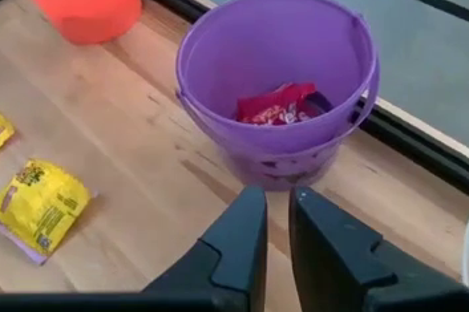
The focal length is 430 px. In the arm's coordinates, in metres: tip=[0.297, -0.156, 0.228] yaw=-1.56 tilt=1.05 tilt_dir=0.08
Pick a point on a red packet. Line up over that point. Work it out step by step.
Red packet: at (275, 106)
Going straight down, the gripper lands: below the picture
Gap right in the picture ≈ -0.003 m
Gap up in the picture ≈ 0.212 m
Picture right, in the arm's axes = (cos(yaw), sin(yaw)) = (cos(-1.56), sin(-1.56)) = (0.011, -1.000)
Picture up, in the arm's axes = (-sin(yaw), cos(yaw)) = (1.000, 0.011)
Move = gap right · picture right + gap up · picture up = -0.003 · (0.011, -1.000) + 0.212 · (1.000, 0.011) = (0.212, 0.005) m
New position = tip + move = (0.297, -0.156) + (0.212, 0.005) = (0.509, -0.151) m
Distance to move = √(0.212² + 0.005²) = 0.212 m
Lined up to begin with (within 0.02 m)? 0.212 ≥ 0.02, so no
